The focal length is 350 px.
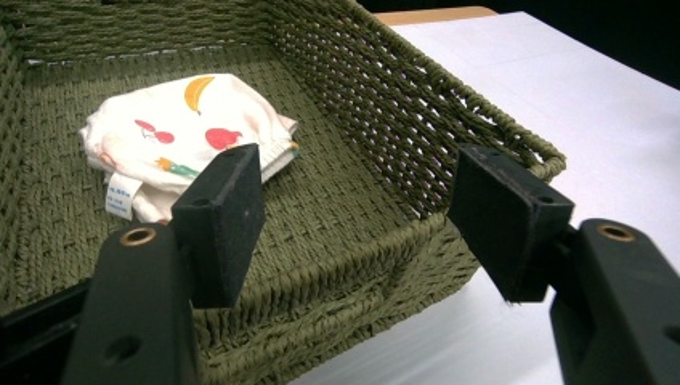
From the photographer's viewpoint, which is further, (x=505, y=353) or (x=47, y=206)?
(x=47, y=206)

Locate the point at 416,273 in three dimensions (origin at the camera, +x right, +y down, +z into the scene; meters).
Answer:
(0.036, 0.038, 0.161)

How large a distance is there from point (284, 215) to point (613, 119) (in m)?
0.440

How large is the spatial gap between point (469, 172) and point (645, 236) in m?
0.042

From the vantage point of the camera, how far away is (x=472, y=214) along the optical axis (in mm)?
100

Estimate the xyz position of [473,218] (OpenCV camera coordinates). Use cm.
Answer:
(3.9, 0.8, 10.0)

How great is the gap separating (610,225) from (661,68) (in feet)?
3.367

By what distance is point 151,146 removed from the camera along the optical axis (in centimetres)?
25.4

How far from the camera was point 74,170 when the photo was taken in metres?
0.261

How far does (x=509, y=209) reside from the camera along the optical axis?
0.084m

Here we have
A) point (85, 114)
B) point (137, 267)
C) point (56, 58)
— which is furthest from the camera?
point (56, 58)

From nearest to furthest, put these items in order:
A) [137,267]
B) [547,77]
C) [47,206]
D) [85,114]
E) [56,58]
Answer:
[137,267] < [47,206] < [85,114] < [56,58] < [547,77]

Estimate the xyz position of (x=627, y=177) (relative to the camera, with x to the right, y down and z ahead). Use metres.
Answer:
(0.299, -0.015, 0.356)

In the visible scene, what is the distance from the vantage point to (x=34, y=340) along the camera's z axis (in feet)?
0.202

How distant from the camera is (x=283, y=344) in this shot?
0.478 ft

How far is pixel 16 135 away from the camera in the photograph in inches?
10.41

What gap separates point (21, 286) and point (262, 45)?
342mm

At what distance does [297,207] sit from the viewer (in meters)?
0.265

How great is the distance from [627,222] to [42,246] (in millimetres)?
456

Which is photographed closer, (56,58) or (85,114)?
(85,114)

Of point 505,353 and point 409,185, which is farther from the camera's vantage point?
point 409,185

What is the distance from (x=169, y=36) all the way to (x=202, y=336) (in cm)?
37.5

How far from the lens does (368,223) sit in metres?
0.263
